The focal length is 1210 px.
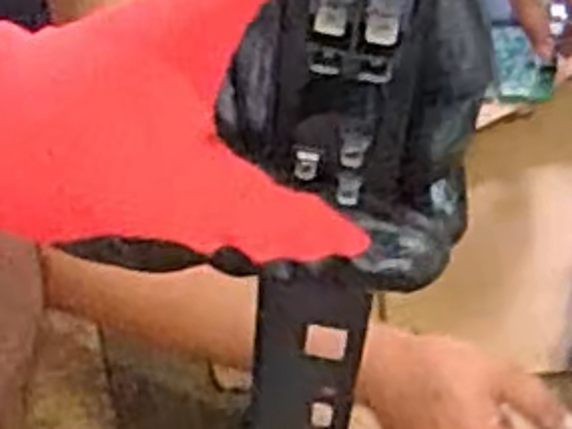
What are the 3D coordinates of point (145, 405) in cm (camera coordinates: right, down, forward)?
(-10.4, 14.4, 91.3)

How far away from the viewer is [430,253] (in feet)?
0.981

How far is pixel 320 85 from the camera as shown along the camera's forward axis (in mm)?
302

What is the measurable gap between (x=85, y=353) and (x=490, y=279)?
1.073 feet

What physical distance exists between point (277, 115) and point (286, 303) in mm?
64

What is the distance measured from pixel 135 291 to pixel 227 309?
0.162 ft

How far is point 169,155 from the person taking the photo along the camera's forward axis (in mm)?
304

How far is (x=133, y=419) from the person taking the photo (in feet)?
2.971

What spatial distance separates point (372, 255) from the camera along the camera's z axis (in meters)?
0.296

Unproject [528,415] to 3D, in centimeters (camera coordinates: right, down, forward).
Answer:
(14.0, 11.6, 68.3)

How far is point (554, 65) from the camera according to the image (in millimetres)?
1026

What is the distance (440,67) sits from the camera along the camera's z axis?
1.008 feet

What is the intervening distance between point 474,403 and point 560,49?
0.454 m

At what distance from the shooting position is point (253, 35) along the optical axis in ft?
1.002

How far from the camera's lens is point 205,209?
0.299 metres

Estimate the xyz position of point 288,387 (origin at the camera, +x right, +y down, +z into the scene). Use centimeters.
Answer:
(0.1, 5.8, 40.3)
